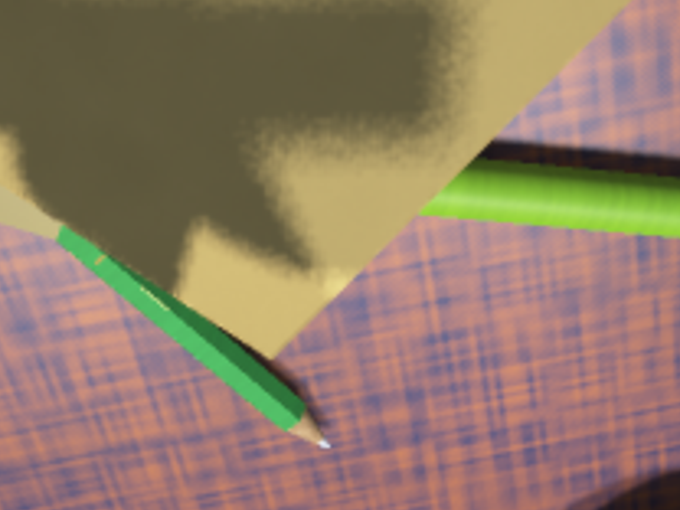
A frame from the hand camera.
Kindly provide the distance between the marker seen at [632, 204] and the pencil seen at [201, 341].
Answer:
8.6 centimetres.
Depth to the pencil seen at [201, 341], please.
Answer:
21.3 centimetres.
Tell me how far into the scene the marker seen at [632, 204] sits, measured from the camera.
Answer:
20.3 centimetres.
